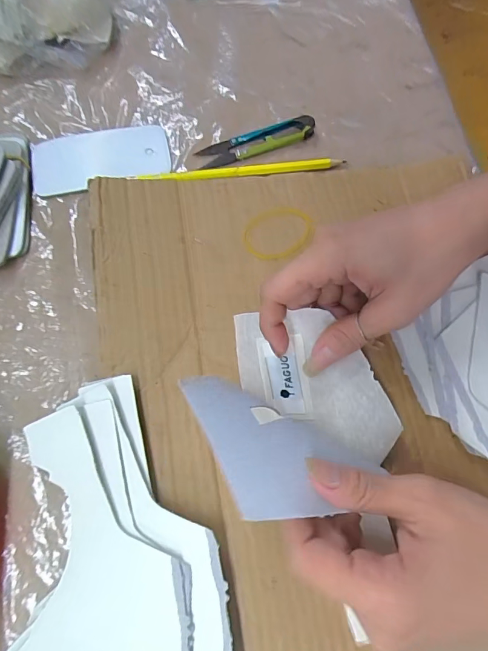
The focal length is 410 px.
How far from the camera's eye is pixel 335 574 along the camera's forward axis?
0.166 metres

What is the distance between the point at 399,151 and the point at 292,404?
0.222 meters

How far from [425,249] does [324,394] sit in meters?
0.106

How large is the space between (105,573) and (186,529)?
48 mm

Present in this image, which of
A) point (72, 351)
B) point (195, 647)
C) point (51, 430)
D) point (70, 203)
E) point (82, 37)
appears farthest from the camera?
point (82, 37)

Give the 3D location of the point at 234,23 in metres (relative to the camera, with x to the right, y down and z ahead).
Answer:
(-0.009, -0.278, 0.373)

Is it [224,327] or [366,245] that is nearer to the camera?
[366,245]

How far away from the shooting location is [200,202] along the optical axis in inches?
11.90

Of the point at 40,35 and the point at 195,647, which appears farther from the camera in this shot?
the point at 40,35

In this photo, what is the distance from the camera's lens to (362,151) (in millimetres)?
323

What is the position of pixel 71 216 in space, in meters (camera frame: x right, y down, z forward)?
(-0.126, -0.080, 0.296)

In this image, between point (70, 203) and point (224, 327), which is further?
point (70, 203)

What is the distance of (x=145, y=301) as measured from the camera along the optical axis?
272 millimetres

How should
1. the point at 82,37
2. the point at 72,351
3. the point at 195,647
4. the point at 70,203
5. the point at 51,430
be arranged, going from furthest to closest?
1. the point at 82,37
2. the point at 70,203
3. the point at 72,351
4. the point at 51,430
5. the point at 195,647

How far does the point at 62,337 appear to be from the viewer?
10.63 inches

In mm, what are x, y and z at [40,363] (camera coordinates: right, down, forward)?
(-133, 25, 266)

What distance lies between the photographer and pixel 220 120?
0.330 metres

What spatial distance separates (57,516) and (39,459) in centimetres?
3.5

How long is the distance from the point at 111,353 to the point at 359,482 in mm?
167

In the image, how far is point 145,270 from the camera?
0.279 m

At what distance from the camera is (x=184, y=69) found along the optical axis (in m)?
0.344

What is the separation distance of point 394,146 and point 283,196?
4.10 inches

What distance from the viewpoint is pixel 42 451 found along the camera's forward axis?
23.7cm
